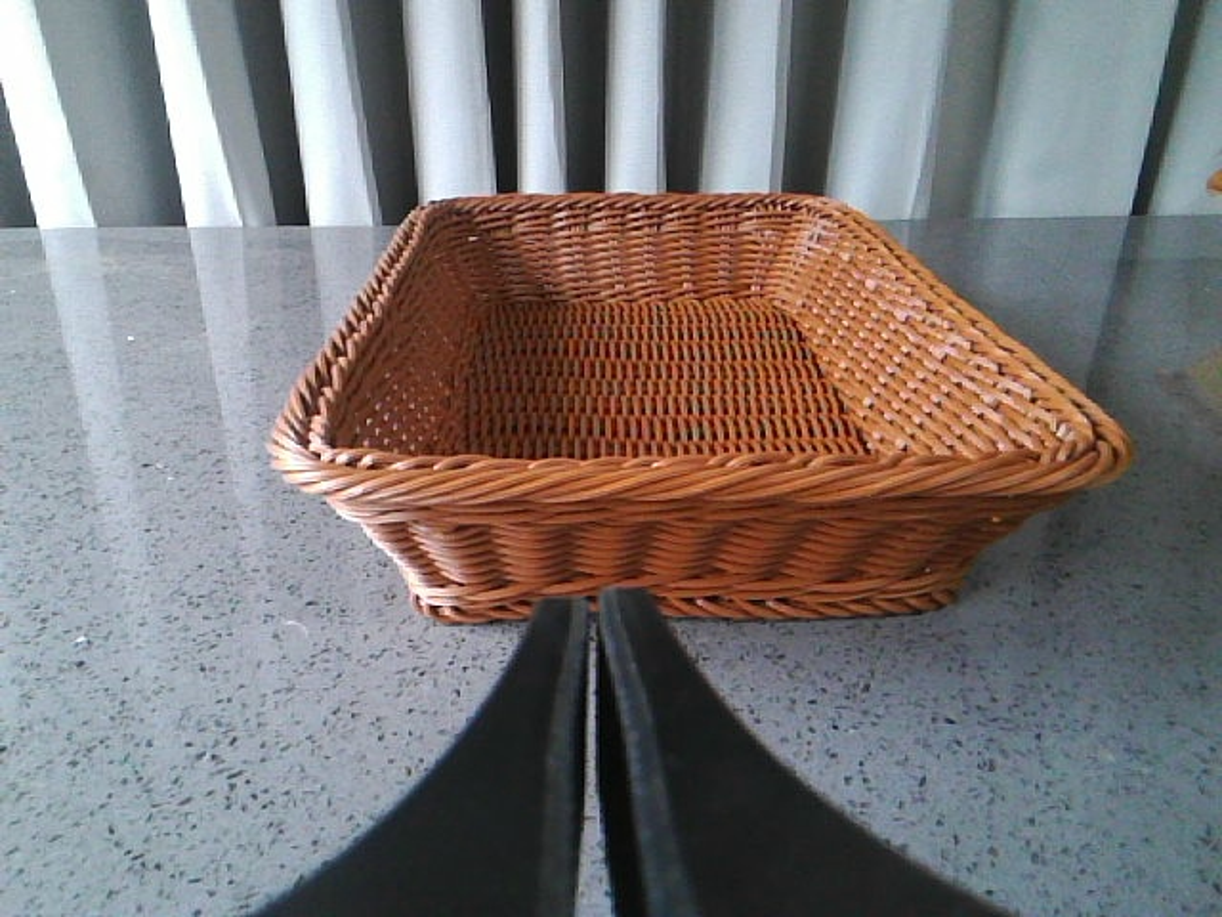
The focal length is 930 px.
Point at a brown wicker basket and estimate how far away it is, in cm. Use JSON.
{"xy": [697, 480], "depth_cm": 24.4}
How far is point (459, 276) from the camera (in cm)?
51.4
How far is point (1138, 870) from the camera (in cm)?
21.7
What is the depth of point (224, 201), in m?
0.72
